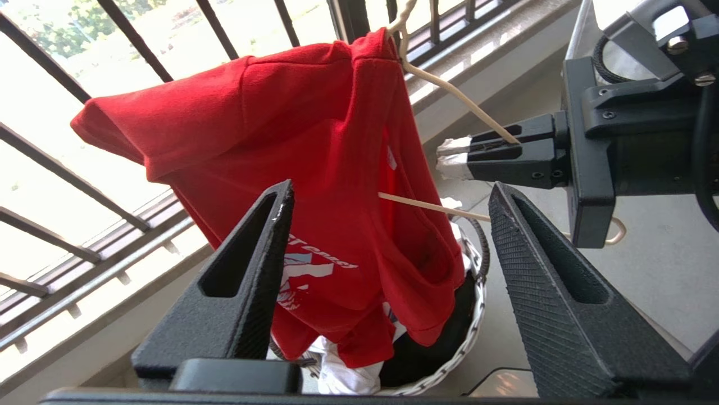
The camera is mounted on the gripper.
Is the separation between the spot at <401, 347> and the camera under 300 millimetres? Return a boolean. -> False
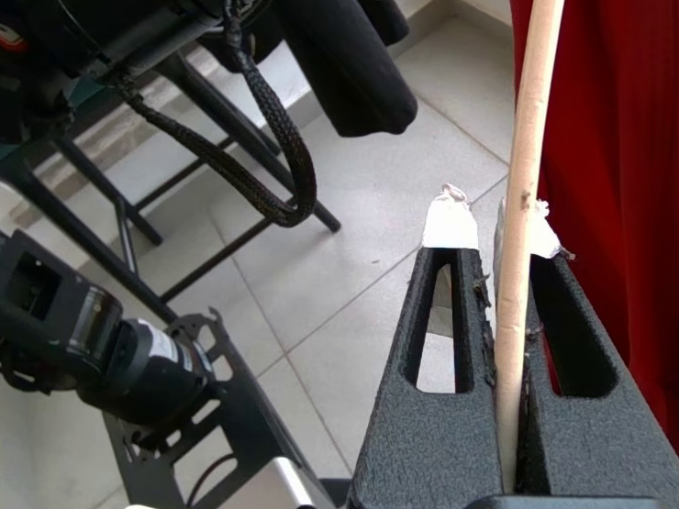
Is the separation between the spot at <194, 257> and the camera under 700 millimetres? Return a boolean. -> False
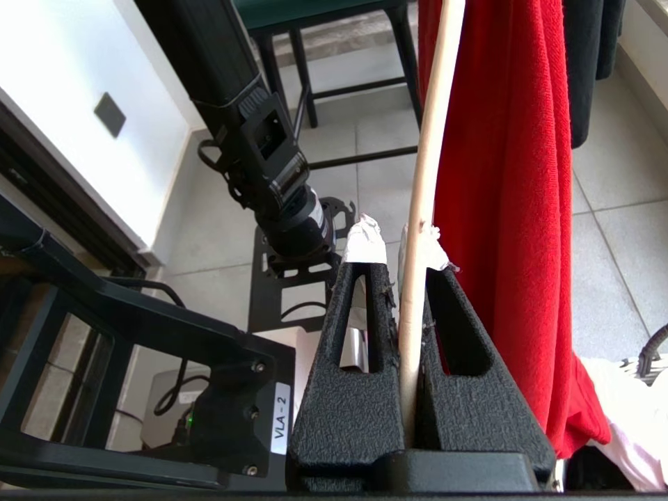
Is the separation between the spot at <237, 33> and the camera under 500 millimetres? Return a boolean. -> True
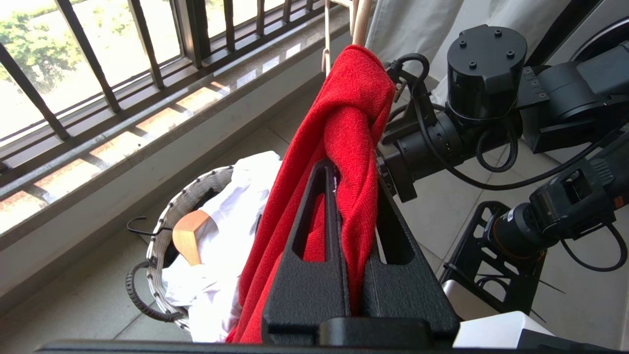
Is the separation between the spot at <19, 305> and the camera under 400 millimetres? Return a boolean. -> False
